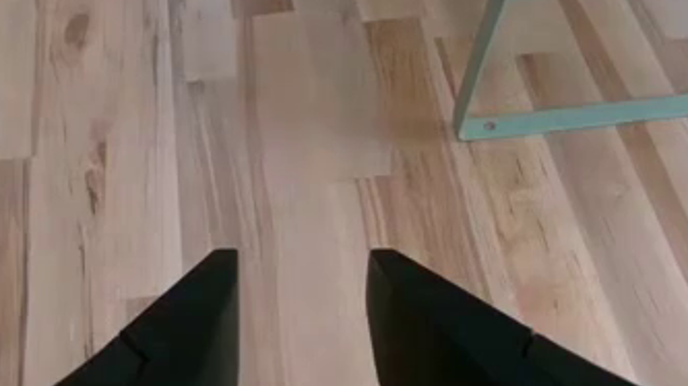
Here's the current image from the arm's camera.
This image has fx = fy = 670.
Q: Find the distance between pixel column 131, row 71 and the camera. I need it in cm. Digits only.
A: 42.6
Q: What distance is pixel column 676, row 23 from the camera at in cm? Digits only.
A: 46.4
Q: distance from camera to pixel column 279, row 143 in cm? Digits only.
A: 40.7
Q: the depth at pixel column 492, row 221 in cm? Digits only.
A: 39.1
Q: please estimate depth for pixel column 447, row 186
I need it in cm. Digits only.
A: 40.0
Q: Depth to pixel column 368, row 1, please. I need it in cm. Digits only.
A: 46.4
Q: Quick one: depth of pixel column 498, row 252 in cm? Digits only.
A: 38.3
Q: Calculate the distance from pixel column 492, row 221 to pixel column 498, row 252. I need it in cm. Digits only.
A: 1.8
